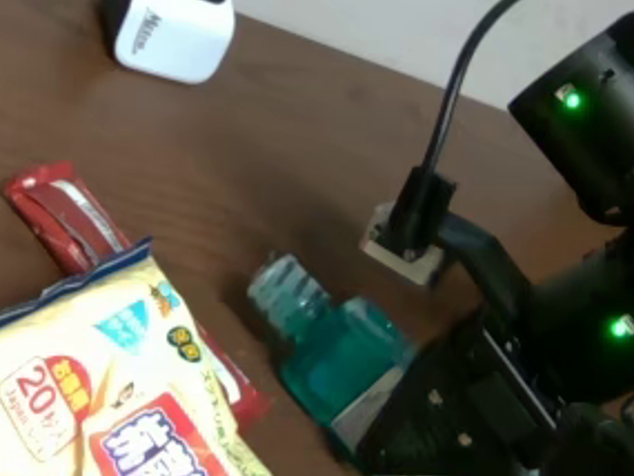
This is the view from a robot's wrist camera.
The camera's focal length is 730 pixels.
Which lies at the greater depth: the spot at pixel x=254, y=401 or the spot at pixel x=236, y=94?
The spot at pixel x=236, y=94.
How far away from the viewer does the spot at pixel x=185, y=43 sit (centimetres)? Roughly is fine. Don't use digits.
Fifty-one centimetres.
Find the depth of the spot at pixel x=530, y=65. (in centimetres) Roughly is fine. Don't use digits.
Ninety centimetres.
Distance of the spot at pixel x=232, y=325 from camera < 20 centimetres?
No.
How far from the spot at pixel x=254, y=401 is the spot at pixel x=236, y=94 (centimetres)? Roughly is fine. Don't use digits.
Thirty centimetres.
